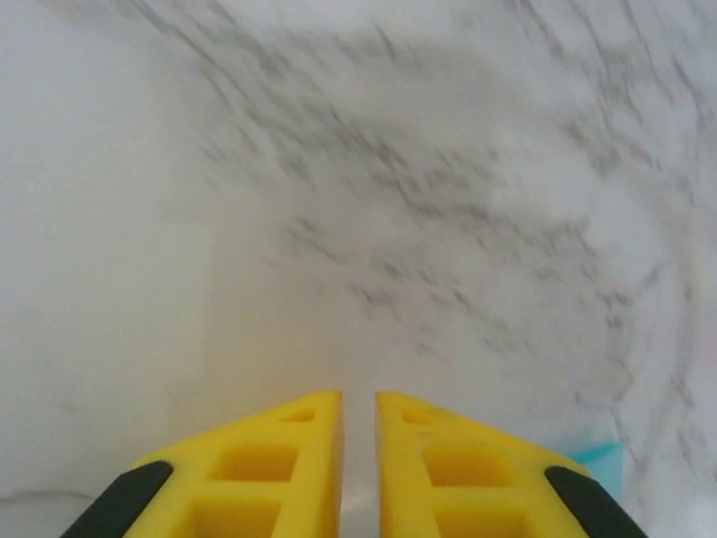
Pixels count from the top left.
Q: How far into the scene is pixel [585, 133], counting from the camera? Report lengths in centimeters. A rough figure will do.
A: approx. 12cm
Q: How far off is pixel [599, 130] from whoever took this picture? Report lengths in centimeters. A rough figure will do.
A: approx. 13cm
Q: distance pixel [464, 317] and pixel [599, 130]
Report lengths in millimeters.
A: approx. 63mm
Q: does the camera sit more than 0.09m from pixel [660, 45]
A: yes
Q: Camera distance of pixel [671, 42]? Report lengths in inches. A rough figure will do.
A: approx. 5in
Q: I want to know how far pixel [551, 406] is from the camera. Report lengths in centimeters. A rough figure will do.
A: approx. 13cm
